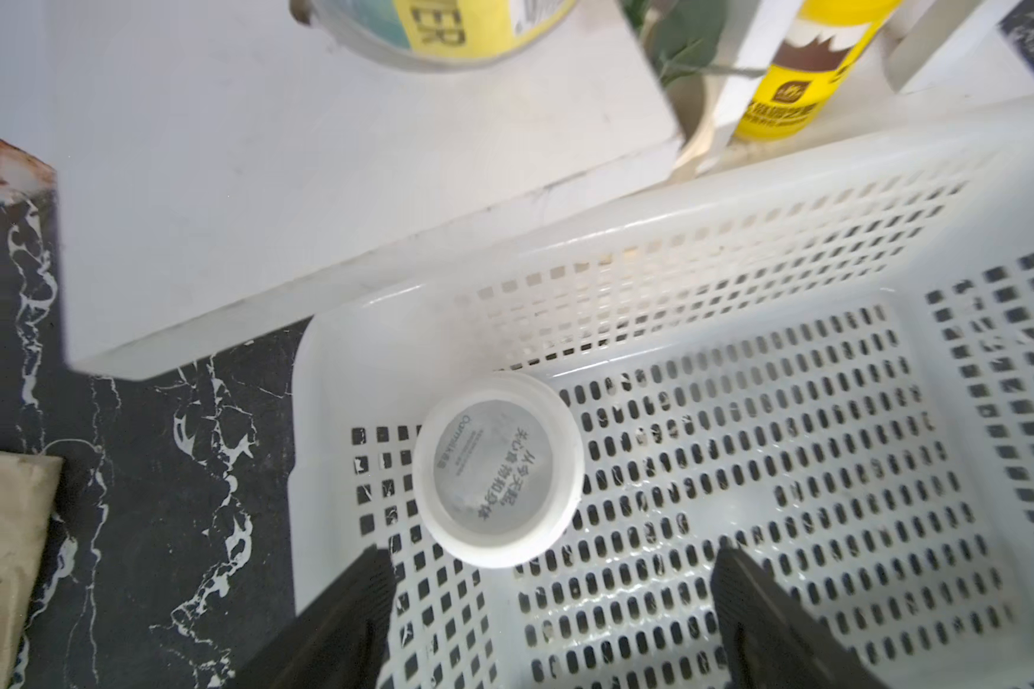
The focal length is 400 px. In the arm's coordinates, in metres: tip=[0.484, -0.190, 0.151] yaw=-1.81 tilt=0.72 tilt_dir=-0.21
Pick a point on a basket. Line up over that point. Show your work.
Basket: at (829, 338)
Spot straight below the gripper: (558, 528)
Gap right in the picture ≈ 0.161 m
Gap up in the picture ≈ 0.088 m
Picture right, in the arm's axes = (cos(yaw), sin(yaw)) = (cos(-1.81), sin(-1.81)) = (-0.237, -0.972)
Picture up, in the arm's axes = (-sin(yaw), cos(yaw)) = (0.972, -0.237)
Move = gap right · picture right + gap up · picture up = 0.161 · (-0.237, -0.972) + 0.088 · (0.972, -0.237) = (0.047, -0.177) m
Target = tip + move = (0.484, -0.190) + (0.047, -0.177) = (0.531, -0.367) m
Distance to move = √(0.047² + (-0.177)²) = 0.183 m
Lined up to begin with (within 0.02 m)? 0.183 ≥ 0.02, so no
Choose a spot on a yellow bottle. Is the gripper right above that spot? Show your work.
Yellow bottle: at (833, 31)
Spot straight below the gripper: (558, 528)
Gap right in the picture ≈ 0.125 m
Gap up in the picture ≈ 0.199 m
Picture right, in the arm's axes = (cos(yaw), sin(yaw)) = (cos(-1.81), sin(-1.81)) = (-0.237, -0.972)
Picture up, in the arm's axes = (-sin(yaw), cos(yaw)) = (0.972, -0.237)
Move = gap right · picture right + gap up · picture up = 0.125 · (-0.237, -0.972) + 0.199 · (0.972, -0.237) = (0.164, -0.169) m
Target = tip + move = (0.484, -0.190) + (0.164, -0.169) = (0.648, -0.359) m
Distance to move = √(0.164² + (-0.169)²) = 0.235 m
Lined up (within 0.02 m)? 0.235 ≥ 0.02, so no
